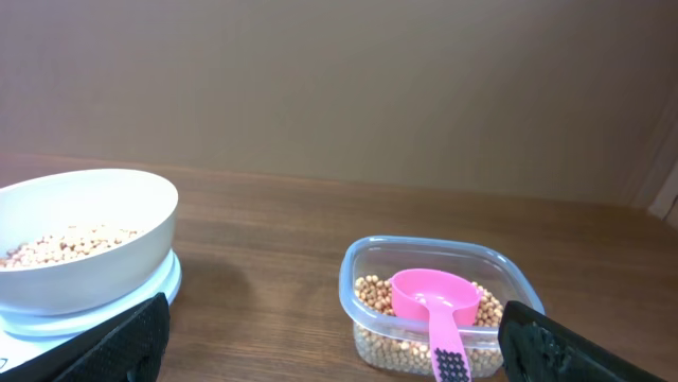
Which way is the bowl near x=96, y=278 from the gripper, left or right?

left

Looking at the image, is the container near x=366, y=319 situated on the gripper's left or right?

right

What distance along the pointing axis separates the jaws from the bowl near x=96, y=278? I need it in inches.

approximately 5.0 inches

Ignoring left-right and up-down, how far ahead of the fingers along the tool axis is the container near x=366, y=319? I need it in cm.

approximately 11.6 centimetres

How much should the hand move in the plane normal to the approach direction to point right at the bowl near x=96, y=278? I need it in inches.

6.9 inches left, then 3.6 inches down

